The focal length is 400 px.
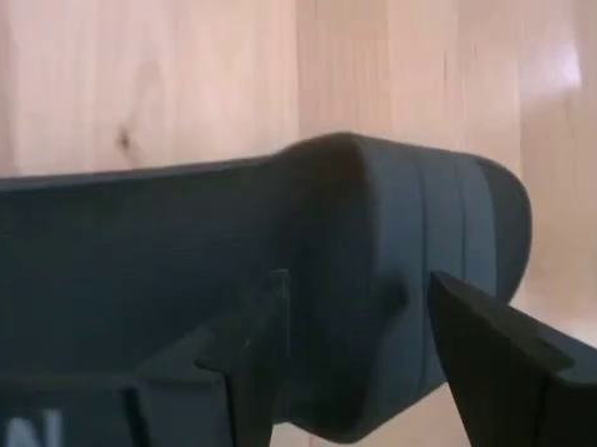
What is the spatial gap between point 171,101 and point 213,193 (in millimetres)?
44

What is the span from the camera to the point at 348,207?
109 mm

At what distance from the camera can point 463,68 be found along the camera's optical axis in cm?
20.7

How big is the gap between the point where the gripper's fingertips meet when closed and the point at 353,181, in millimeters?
30

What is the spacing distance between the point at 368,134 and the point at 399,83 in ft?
0.107

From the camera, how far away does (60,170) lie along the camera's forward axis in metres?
0.135

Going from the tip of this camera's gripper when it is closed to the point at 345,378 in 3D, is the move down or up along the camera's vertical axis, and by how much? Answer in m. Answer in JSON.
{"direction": "down", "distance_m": 0.025}

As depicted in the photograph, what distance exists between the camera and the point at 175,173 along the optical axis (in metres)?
0.129

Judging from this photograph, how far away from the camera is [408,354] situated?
11.3 cm

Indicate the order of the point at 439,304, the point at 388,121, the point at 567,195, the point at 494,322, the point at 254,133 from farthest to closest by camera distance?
the point at 567,195 → the point at 388,121 → the point at 254,133 → the point at 439,304 → the point at 494,322

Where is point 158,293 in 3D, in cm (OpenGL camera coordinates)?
(-4.1, -2.1, -12.2)

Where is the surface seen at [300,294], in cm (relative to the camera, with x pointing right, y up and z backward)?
(0.1, -2.1, -11.8)

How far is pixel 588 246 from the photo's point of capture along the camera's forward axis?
0.826 ft

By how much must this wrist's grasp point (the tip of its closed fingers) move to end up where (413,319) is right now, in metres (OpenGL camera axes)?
(0.013, -0.010, -0.005)

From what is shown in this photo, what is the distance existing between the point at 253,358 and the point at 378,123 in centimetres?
14.5

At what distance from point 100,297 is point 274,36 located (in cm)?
11.7

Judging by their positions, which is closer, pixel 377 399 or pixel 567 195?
pixel 377 399

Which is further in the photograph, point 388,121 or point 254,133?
point 388,121

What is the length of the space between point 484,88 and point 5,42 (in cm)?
21.1

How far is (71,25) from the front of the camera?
5.39 inches

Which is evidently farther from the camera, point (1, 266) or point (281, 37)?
point (281, 37)

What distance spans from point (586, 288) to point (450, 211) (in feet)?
0.640

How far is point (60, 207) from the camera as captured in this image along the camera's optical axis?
0.376 ft

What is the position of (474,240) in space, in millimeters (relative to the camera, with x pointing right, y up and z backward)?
(60, -6, -132)

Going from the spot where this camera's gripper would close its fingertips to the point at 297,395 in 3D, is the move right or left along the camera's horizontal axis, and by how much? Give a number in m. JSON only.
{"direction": "left", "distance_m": 0.020}

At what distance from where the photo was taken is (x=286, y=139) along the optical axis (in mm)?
166

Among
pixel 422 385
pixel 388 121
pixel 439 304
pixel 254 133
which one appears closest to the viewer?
pixel 439 304
